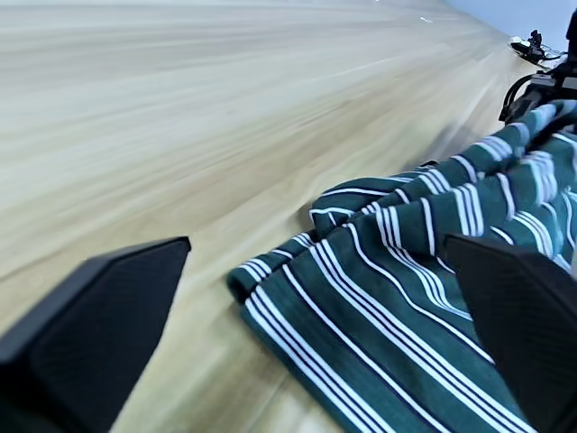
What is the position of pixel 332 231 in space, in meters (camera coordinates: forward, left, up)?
(0.175, -0.025, 0.001)

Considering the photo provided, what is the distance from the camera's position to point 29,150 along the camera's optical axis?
0.519ft

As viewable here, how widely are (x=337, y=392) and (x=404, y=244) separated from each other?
0.314ft

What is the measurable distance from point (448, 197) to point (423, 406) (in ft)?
0.382

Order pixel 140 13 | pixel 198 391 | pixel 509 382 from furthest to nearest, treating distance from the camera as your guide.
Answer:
1. pixel 140 13
2. pixel 198 391
3. pixel 509 382

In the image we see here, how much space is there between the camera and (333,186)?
0.231 metres

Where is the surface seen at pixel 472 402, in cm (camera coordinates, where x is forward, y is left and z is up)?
(13.6, -9.0, -8.5)

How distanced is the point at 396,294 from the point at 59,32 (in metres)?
0.367

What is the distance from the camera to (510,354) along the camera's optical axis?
0.213 ft

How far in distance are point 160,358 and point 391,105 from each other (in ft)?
1.271

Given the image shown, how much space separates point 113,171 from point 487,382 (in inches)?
9.61

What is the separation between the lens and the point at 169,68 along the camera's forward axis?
0.270 m

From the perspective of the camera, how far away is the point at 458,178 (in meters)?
0.186

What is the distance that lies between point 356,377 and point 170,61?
0.325 meters

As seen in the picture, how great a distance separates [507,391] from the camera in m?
0.143

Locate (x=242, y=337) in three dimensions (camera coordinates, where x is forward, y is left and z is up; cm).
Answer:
(13.1, 2.5, -5.0)

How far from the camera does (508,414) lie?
0.136 m

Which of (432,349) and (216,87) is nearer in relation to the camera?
(432,349)

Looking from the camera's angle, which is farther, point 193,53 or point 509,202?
point 193,53

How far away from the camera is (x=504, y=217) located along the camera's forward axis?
0.172m

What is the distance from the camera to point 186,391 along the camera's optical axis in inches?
4.33

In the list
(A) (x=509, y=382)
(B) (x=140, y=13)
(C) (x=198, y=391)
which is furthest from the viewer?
(B) (x=140, y=13)
